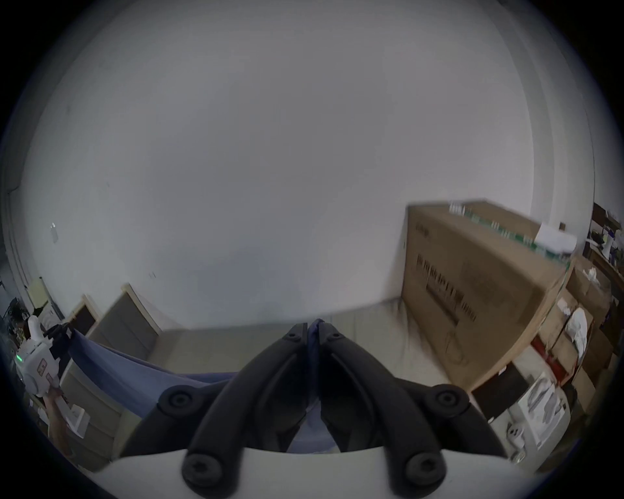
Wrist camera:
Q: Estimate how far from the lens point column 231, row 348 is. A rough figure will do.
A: 29 in
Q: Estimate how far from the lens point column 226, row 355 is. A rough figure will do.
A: 27 in
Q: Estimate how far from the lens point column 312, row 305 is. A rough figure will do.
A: 33 in
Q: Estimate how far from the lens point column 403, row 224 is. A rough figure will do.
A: 28 in
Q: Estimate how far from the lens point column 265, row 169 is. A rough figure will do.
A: 23 in
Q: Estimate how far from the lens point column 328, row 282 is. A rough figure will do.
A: 31 in
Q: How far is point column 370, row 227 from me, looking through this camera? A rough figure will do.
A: 28 in
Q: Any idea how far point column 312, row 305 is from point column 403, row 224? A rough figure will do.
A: 21 in
